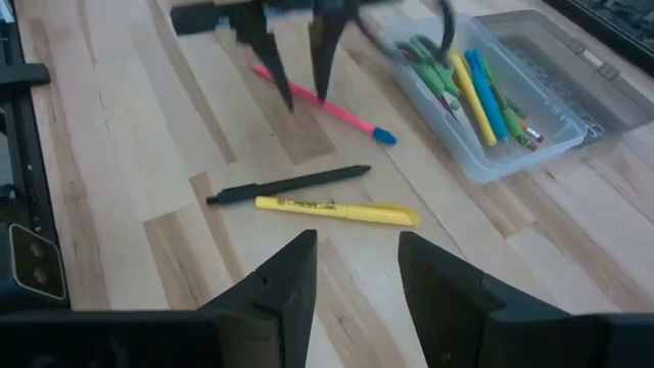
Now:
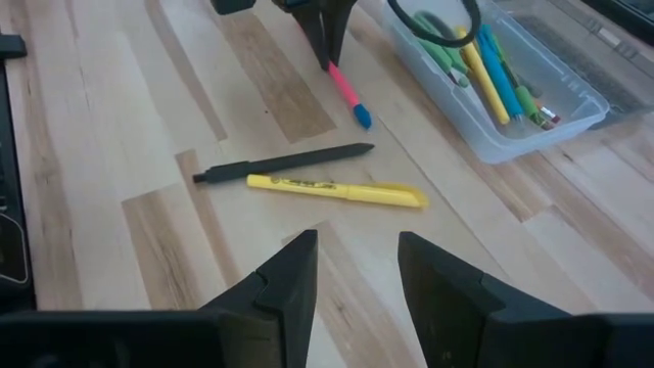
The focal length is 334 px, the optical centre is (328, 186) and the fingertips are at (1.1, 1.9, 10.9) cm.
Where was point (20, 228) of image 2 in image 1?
[56, 248]
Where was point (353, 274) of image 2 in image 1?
[351, 287]
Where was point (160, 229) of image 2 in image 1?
[178, 248]
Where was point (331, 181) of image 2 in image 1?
[332, 202]
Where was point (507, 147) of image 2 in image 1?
[492, 170]
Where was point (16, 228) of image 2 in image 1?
[53, 248]
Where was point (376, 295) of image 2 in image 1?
[373, 308]
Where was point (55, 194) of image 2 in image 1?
[84, 216]
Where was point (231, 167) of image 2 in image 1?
[241, 189]
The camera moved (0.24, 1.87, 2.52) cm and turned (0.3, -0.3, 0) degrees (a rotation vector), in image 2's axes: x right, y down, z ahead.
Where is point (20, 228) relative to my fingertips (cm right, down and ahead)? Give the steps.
Match in image 1: (56, 248)
Lens distortion: small
Corrected for the turn = (56, 248) rotated by (-0.3, 0.3, 0) degrees = (59, 250)
Parallax in x = 59 − 20 = 39 px
Pixels from centre = 59 − 328 = -269 px
Depth = (focal length × move right − pixels from centre × move ahead) ÷ parallax = (334 × 0.24 − (-269) × 2.52) ÷ 39 = (80.16 − (-677.88)) ÷ 39 = 758.04 ÷ 39 = 19.4 cm
Right of the camera ≈ -18.1 cm
Down from the camera ≈ 2.5 cm
Offset = (right, down, depth) − fingertips = (-18.1, 2.5, 19.4) − (1.1, 1.9, 10.9) = (-19.2, 0.6, 8.5) cm
Between the fingers? no
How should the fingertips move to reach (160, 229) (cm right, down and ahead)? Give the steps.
Match in image 1: (178, 248)
Lens distortion: small
Corrected for the turn = (178, 248) rotated by (-0.3, 0.3, 0) degrees = (180, 250)
Parallax in y = 250 − 229 = 21 px
Pixels from centre = 250 − 186 = 64 px
Depth = (focal length × move down − pixels from centre × move ahead) ÷ parallax = (334 × 1.87 − 64 × 2.52) ÷ 21 = (624.58 − 161.28) ÷ 21 = 463.3 ÷ 21 = 22.1 cm
Right of the camera = (x − centre x) × depth ÷ focal length = (160 − 328) × 22.1 ÷ 334 = -11.1 cm
Down from the camera = (y − centre y) × depth ÷ focal length = (229 − 186) × 22.1 ÷ 334 = 2.8 cm
Offset = (right, down, depth) − fingertips = (-11.1, 2.8, 22.1) − (1.1, 1.9, 10.9) = (-12.2, 0.9, 11.2) cm
Between the fingers? no
